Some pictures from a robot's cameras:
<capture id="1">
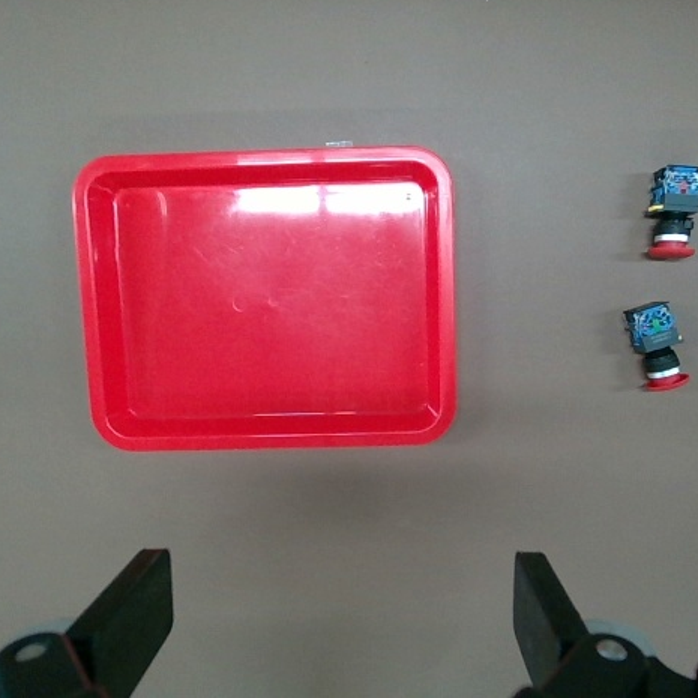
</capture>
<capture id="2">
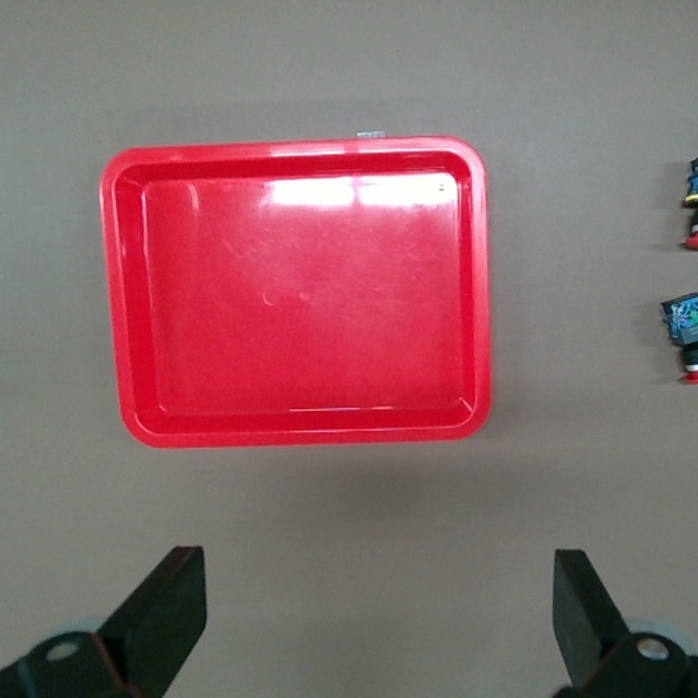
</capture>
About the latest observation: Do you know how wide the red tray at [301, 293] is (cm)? 33.2 cm.
